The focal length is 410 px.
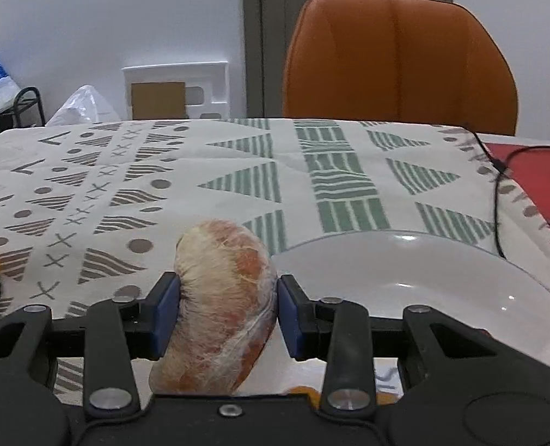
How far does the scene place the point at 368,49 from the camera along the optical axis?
686 mm

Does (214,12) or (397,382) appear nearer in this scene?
(397,382)

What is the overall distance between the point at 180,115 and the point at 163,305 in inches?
65.44

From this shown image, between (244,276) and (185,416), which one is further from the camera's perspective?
(244,276)

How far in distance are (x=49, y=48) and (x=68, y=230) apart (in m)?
1.69

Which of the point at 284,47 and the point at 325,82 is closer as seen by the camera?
the point at 325,82

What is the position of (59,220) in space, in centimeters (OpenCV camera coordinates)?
(-18.2, 0.1, 31.0)

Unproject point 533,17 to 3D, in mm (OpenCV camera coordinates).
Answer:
(787, -571, 907)

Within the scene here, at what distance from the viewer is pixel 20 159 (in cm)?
42.2

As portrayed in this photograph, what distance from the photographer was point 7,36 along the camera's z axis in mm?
1465

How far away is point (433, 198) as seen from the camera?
348mm

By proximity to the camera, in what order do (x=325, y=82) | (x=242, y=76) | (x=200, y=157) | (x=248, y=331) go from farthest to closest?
1. (x=242, y=76)
2. (x=325, y=82)
3. (x=200, y=157)
4. (x=248, y=331)

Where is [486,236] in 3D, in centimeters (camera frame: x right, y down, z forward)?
(17.3, 1.5, 30.1)

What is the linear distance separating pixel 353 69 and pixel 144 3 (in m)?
1.19

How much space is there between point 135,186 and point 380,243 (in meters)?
0.23

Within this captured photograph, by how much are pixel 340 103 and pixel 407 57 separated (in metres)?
0.18

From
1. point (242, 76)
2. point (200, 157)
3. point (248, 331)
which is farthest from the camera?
point (242, 76)

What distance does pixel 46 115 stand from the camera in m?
1.69

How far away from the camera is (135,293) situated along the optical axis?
0.25 meters

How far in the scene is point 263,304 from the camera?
12.6 cm

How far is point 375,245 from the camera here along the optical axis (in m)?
0.24

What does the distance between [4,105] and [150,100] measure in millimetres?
695

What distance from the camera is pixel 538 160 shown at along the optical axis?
43.5 cm
